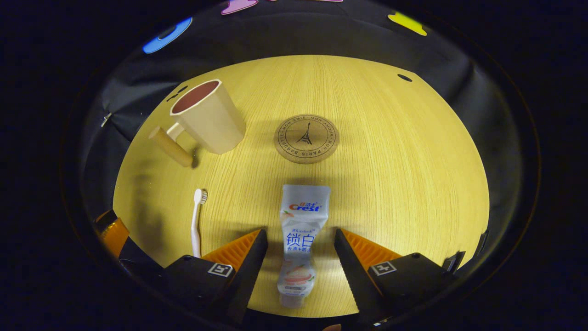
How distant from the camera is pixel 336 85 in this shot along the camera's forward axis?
0.267 m

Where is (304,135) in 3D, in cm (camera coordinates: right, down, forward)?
(1.4, -5.6, 20.6)

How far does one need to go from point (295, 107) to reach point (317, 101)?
4.4cm

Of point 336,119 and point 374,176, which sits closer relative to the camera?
point 374,176

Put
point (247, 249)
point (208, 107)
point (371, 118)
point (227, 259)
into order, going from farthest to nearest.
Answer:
point (371, 118), point (208, 107), point (247, 249), point (227, 259)

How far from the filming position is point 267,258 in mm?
139

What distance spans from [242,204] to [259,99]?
233 millimetres

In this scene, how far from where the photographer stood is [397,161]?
17.4 centimetres

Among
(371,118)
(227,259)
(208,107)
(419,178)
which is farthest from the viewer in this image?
(371,118)

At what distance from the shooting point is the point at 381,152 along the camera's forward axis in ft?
0.599

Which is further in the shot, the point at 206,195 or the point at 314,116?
the point at 314,116

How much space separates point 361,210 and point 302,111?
0.646 ft

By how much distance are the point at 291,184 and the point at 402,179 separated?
149 millimetres

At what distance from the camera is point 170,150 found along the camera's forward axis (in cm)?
13.4

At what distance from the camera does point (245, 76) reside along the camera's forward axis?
341 mm

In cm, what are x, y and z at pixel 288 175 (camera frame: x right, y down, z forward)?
(-0.7, 0.9, 18.3)

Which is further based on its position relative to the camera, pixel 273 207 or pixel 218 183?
pixel 218 183

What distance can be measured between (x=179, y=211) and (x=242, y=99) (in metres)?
0.279

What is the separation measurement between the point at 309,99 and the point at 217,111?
0.172 m

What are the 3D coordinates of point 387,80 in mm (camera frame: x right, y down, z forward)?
(261, -282, 279)

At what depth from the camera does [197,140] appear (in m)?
0.172

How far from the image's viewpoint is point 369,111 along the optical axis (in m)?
0.222

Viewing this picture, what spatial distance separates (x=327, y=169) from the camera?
0.594 feet
